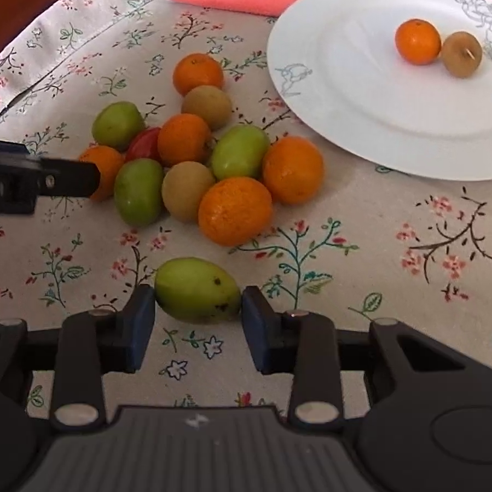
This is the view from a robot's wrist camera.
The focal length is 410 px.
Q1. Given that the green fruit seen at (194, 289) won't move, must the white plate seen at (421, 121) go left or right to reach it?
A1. left

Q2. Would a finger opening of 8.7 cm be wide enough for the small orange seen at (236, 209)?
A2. yes

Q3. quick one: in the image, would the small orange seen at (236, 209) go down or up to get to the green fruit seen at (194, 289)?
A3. down

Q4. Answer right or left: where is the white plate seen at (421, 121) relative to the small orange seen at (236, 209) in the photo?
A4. right

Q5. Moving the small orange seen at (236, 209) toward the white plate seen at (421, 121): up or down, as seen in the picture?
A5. up

